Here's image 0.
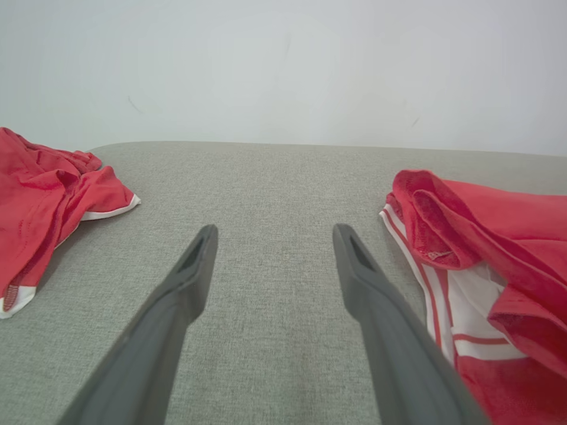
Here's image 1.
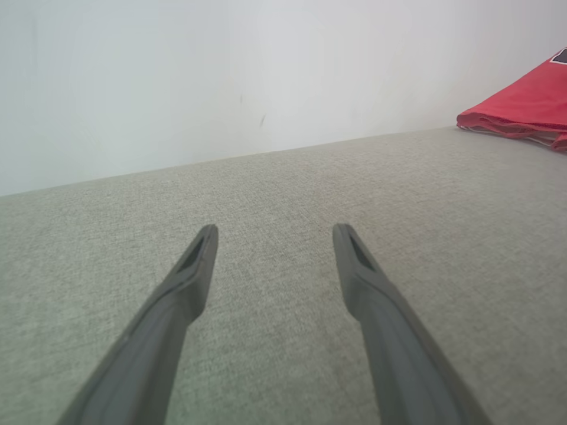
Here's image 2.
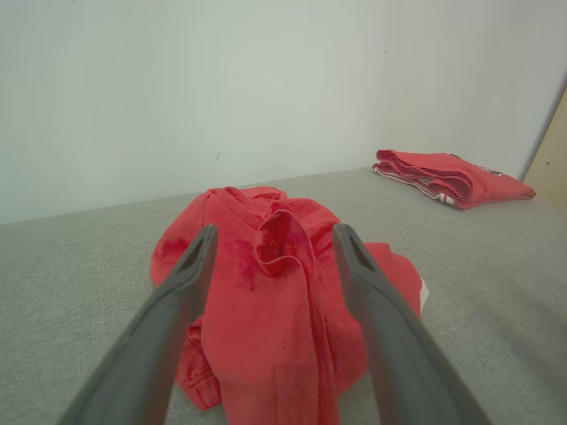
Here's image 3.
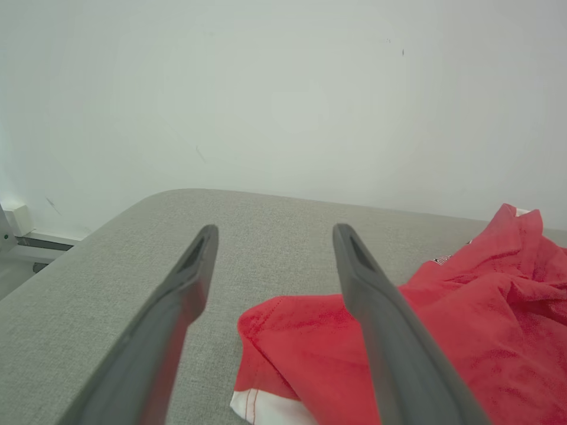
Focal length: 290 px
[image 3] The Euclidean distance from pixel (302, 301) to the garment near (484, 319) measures 12 cm.
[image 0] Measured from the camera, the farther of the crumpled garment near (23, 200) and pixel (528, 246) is the crumpled garment near (23, 200).
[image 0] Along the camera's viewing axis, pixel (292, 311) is 19 cm out.
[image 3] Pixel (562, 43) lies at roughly 49 cm from the camera.
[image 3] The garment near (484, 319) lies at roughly 18 cm from the camera.
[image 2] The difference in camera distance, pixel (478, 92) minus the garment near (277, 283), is 69 cm.
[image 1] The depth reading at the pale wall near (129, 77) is 36 cm.
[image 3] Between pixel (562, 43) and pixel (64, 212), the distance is 118 cm.
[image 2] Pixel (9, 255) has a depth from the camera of 24 cm.
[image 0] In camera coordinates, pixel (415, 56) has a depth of 54 cm.
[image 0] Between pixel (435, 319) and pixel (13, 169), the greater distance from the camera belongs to pixel (13, 169).
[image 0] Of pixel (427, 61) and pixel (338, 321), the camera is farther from pixel (427, 61).
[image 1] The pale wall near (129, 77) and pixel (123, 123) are 6 cm apart.
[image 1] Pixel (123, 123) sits 38 cm from the camera.
